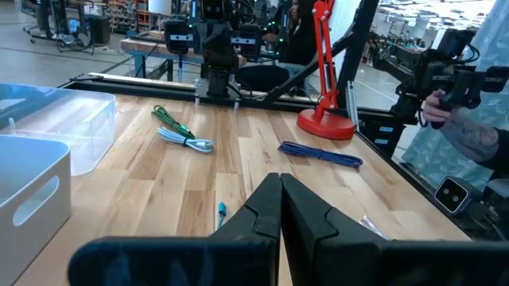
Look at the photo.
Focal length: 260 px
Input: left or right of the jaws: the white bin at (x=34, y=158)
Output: Left, as far as I can tell.
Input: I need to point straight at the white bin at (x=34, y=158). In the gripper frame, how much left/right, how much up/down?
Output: It's 0.253 metres to the left and 0.053 metres down in the gripper's frame.
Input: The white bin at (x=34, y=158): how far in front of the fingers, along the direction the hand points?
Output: It's 0.159 metres.
